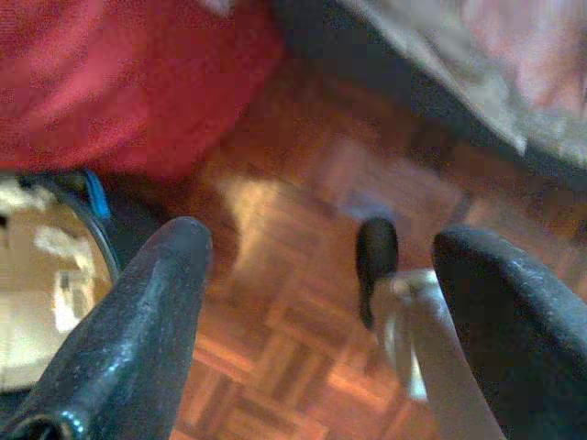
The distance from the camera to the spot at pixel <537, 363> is 6.1 centimetres.
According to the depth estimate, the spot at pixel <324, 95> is 63.9 centimetres from the camera.
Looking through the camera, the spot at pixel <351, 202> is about 64.6 centimetres away.
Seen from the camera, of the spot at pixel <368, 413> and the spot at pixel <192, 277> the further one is the spot at pixel <368, 413>.
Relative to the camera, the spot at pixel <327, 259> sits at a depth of 65.2 centimetres.
